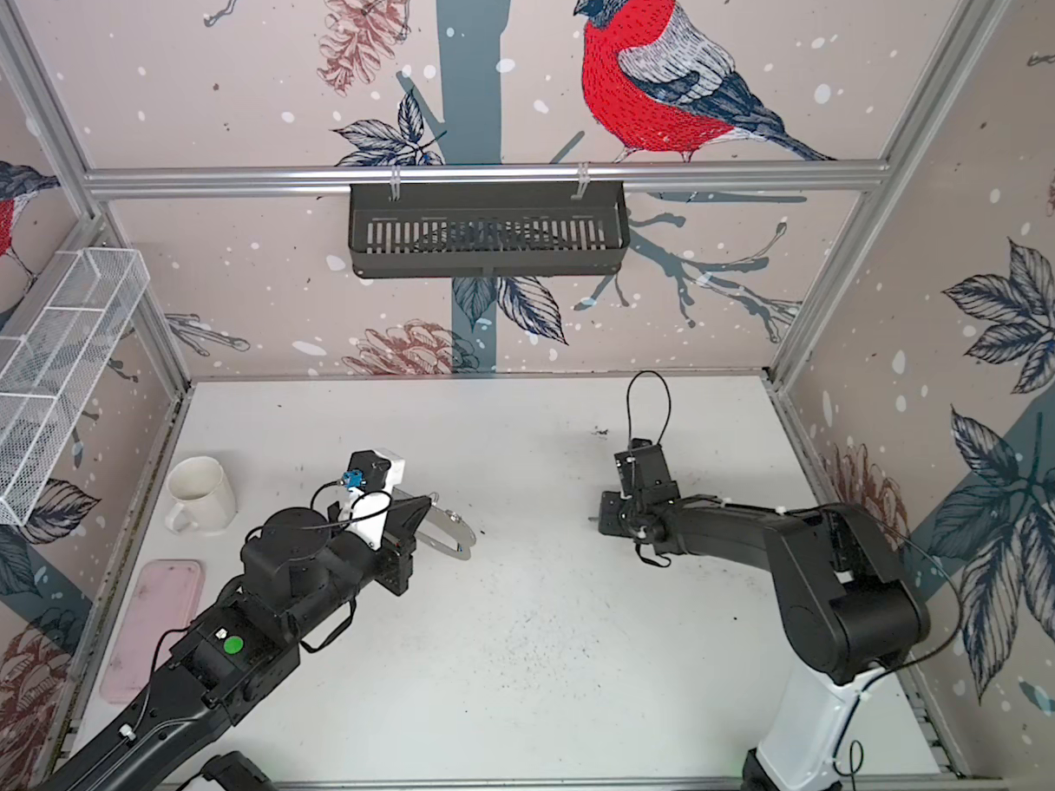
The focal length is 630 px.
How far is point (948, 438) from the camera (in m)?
0.832
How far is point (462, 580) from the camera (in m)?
0.964
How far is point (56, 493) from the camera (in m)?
0.927
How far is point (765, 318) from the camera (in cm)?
119.4
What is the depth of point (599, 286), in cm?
115.2
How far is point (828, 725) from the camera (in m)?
0.571
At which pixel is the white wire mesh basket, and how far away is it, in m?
(46, 371), 0.829 m
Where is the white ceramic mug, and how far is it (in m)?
(201, 493), 0.958 m
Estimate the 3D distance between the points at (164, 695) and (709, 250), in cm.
103.3
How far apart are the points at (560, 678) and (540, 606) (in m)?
0.107
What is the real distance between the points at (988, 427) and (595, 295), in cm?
60.6
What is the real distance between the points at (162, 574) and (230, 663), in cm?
50.9
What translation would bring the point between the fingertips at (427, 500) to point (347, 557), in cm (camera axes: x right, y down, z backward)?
-7.3, 4.3, 10.0
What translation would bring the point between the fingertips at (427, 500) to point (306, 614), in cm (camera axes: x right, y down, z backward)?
-10.3, 8.6, 14.0
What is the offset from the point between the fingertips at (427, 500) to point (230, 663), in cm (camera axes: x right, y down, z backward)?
-15.3, 11.0, 19.3
